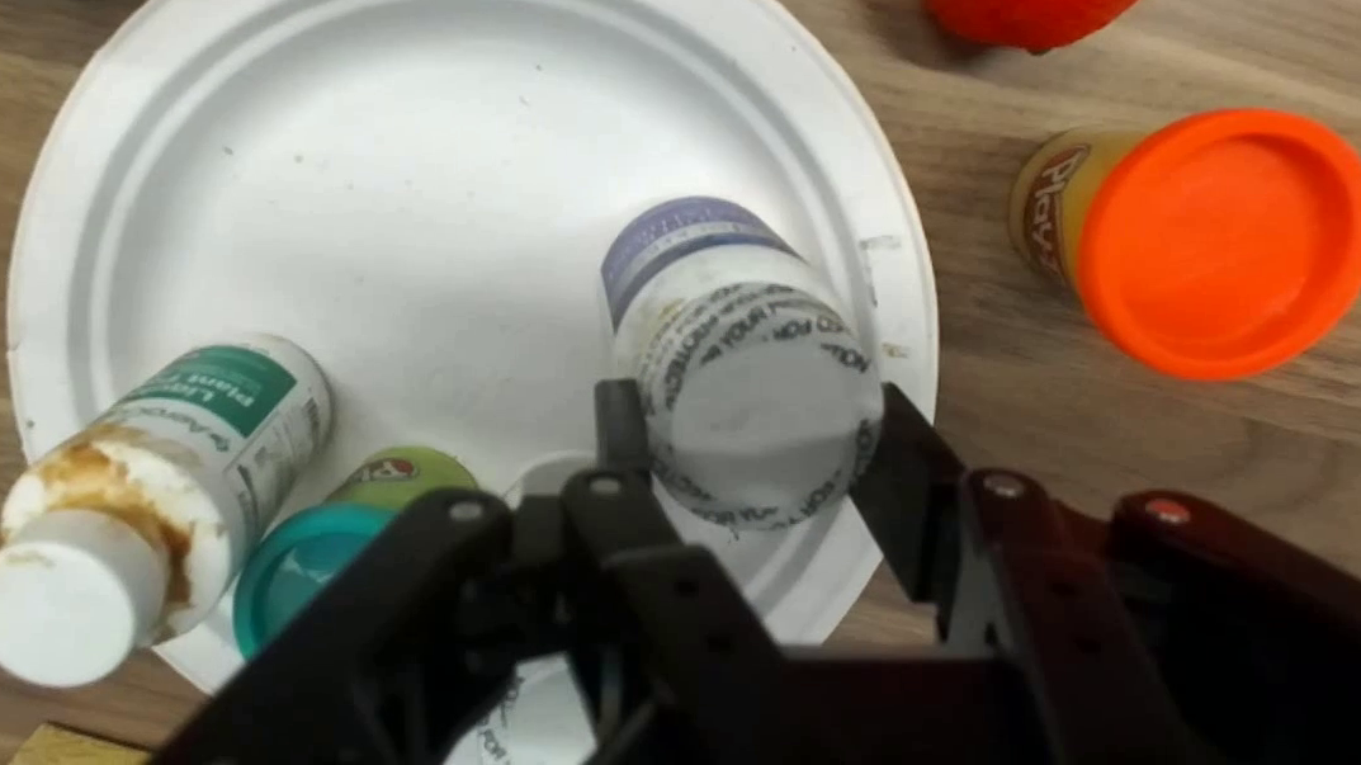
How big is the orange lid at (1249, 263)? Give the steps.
Actual size ≈ 5.3 cm
Opposite edges: (1132, 146), (1323, 336)
Size in pixels = √((1323 - 1132)² + (336 - 146)²) = 269 px
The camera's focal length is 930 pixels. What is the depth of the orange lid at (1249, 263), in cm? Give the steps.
Depth = focal length × actual size / size in pixels = 930 × 5.3 / 269 = 18.3 cm
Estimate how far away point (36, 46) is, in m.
0.22
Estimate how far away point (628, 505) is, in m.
0.12
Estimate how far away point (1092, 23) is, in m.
0.18
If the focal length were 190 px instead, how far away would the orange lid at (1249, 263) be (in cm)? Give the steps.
Depth = focal length × actual size / size in pixels = 190 × 5.3 / 269 = 3.7 cm
